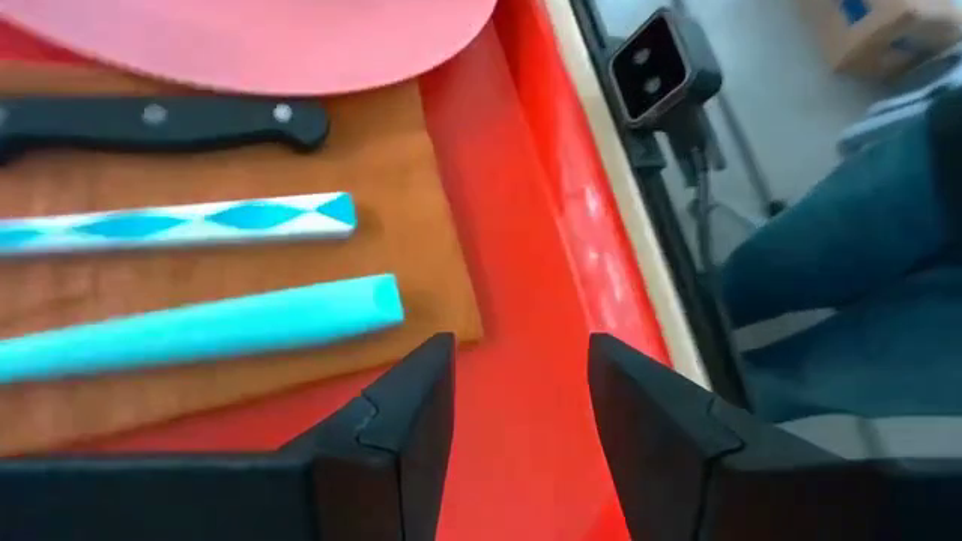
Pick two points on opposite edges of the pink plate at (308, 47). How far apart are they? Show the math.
Actual span ≈ 14.3 cm
Edge pixels: (66, 47), (463, 47)
Apparent span = 463 − 66 = 397 px
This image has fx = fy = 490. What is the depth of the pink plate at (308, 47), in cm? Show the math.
Depth = focal length × actual span / apparent span = 490 × 14.3 / 397 = 17.6 cm
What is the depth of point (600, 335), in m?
0.10
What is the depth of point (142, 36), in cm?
16.6
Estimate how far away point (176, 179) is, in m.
0.16
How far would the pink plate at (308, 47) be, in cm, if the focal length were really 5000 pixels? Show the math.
Depth = focal length × actual span / apparent span = 5000 × 14.3 / 397 = 180.1 cm
